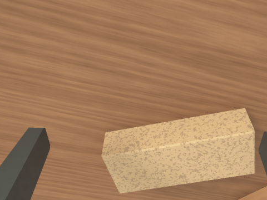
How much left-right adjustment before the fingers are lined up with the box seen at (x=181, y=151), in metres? right by 0.014 metres
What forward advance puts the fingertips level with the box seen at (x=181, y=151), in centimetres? 2.1 centimetres
